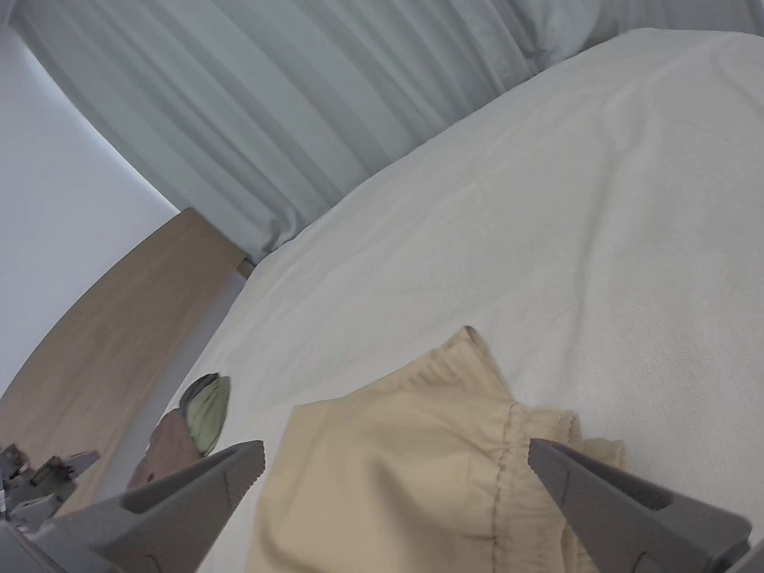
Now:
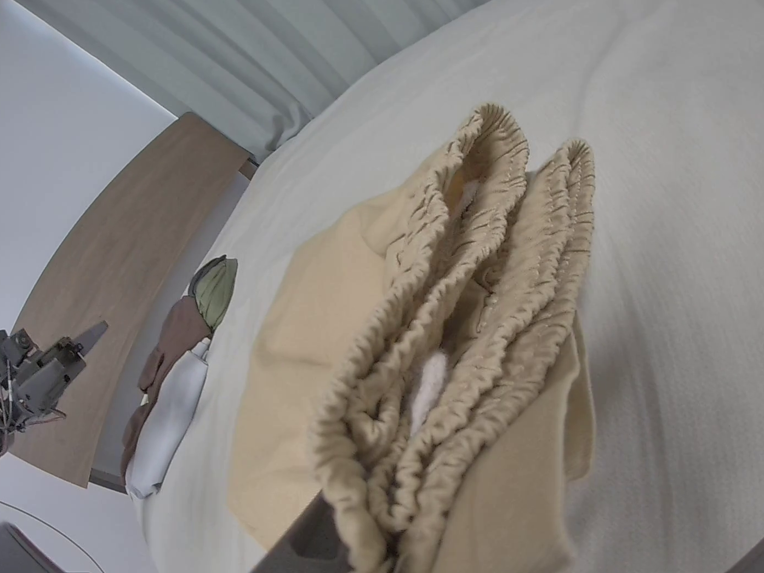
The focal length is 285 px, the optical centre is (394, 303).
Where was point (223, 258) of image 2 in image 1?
[216, 377]
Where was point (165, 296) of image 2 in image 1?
[154, 396]
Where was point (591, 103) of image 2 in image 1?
[588, 284]
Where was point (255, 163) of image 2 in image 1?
[251, 263]
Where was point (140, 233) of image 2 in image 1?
[134, 327]
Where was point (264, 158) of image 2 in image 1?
[261, 260]
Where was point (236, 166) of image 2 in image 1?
[233, 265]
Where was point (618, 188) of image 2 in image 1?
[615, 409]
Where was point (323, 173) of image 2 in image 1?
[318, 304]
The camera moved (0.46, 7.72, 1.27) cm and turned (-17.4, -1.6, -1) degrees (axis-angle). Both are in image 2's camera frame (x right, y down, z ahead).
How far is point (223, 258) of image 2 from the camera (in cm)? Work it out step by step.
In image 1: (216, 377)
Lens distortion: too large to triangulate
Estimated depth ≈ 55.5 cm
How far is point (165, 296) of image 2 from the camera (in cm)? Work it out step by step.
In image 1: (154, 396)
Lens distortion: too large to triangulate
Estimated depth ≈ 84.0 cm
